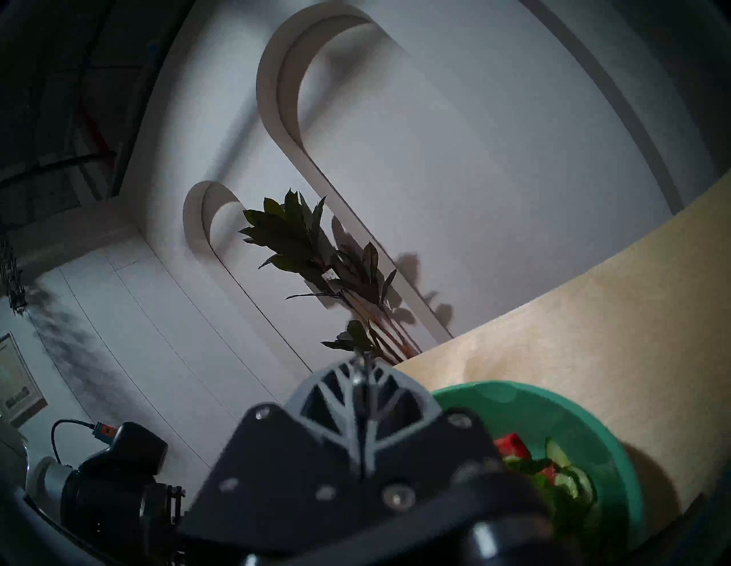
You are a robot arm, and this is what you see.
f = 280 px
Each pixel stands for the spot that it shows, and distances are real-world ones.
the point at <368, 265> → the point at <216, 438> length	6ft
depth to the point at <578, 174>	3ft
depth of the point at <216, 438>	7ft
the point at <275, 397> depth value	8ft
